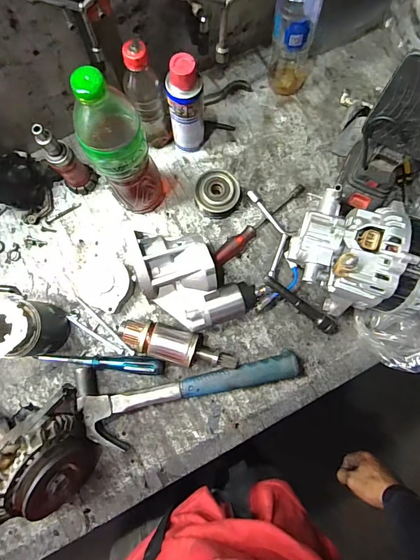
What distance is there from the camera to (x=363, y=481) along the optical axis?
57.0cm

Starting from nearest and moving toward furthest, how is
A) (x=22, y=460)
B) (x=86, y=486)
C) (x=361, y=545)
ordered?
(x=22, y=460) → (x=86, y=486) → (x=361, y=545)

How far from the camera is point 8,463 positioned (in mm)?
423

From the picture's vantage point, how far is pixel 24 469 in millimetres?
421

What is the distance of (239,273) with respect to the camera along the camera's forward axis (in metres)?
0.58

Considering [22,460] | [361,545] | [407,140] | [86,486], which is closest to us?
[22,460]

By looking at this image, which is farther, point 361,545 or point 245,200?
point 361,545

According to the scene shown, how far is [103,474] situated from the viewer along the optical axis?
534 mm

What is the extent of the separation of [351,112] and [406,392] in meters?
1.15

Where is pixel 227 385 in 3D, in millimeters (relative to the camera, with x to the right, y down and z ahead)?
(26, 157, 531)

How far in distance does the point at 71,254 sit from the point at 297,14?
484 mm

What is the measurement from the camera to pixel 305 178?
615 millimetres

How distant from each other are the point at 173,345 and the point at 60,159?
0.31 m

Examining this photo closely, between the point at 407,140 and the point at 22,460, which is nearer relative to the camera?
the point at 22,460

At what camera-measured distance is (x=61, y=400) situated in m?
0.46

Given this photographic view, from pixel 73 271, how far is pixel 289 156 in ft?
1.36

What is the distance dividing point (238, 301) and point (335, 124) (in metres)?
0.37

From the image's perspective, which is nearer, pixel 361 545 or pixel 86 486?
pixel 86 486

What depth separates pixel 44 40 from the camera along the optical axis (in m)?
0.45

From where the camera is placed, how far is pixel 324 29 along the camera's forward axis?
0.64 meters

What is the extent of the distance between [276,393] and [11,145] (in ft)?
1.90

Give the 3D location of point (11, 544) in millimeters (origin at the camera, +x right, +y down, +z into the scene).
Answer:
(-287, 382, 517)

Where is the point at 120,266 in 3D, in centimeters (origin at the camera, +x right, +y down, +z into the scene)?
(-13.7, -2.1, 54.7)
